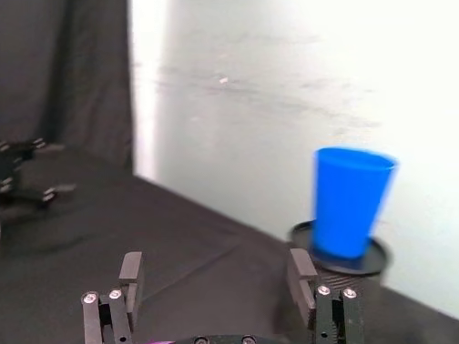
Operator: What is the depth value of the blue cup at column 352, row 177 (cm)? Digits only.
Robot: 27.1
